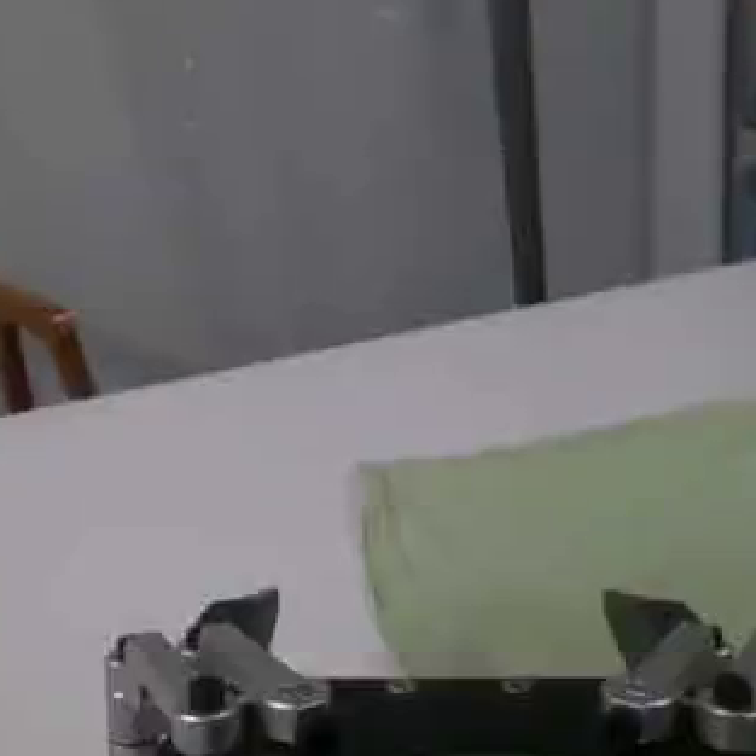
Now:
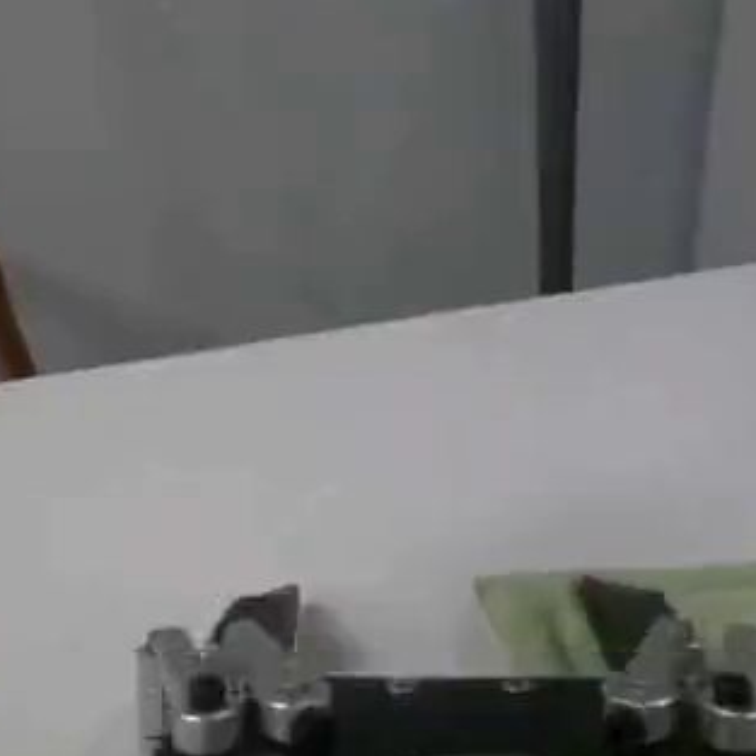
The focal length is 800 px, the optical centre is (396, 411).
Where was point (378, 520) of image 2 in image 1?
[316, 449]
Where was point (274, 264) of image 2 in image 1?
[290, 312]
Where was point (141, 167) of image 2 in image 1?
[176, 239]
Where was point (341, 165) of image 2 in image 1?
[342, 226]
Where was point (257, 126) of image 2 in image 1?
[269, 199]
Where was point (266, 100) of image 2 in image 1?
[276, 177]
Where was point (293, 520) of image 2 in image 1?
[272, 452]
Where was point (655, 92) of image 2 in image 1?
[607, 147]
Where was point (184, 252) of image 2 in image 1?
[214, 306]
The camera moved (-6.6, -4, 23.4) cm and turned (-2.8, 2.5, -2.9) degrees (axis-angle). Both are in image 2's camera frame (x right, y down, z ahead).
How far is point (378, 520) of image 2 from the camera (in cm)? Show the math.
Match in image 1: (316, 449)
Lens distortion: small
Without the rotation = (316, 449) rotated by (2.8, -2.5, 2.9) degrees = (280, 405)
Parallax in y = 405 − 520 = -115 px
Pixels from centre = 405 − 411 = -6 px
Depth = (focal length × move down − pixels from centre × move ahead) ÷ parallax = (800 × (-4) − (-6) × 23.4) ÷ (-115) = (-3200 − (-140.4)) ÷ (-115) = -3059.6 ÷ (-115) = 26.6 cm
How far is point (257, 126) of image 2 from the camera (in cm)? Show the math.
Match in image 1: (269, 199)
Lens distortion: small
Without the rotation = (269, 199) rotated by (2.8, -2.5, 2.9) degrees = (243, 148)
Parallax in y = 148 − 126 = 22 px
Pixels from centre = 148 − 411 = -263 px
Depth = (focal length × move down − pixels from centre × move ahead) ÷ parallax = (800 × (-4) − (-263) × 23.4) ÷ 22 = (-3200 − (-6154.2)) ÷ 22 = 2954.2 ÷ 22 = 134.3 cm
